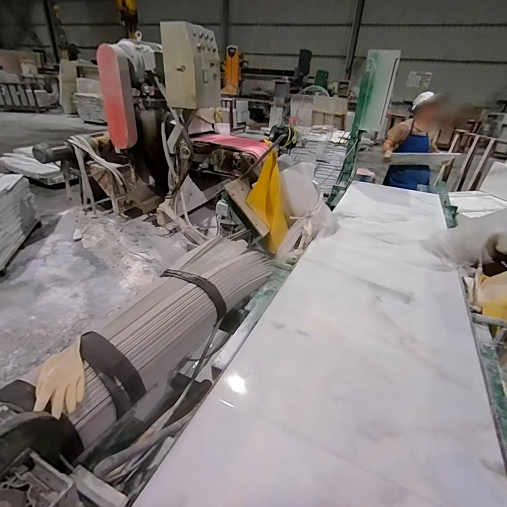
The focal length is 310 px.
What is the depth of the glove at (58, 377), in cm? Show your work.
Opposite edges: (78, 336), (71, 413)
Physical span: about 20.4 cm
Span in pixels = sqrt((78 - 71)^2 + (413 - 336)^2) = 77 px
Depth = focal length * physical span / span in pixels = 310 * 20.4 / 77 = 82.1 cm
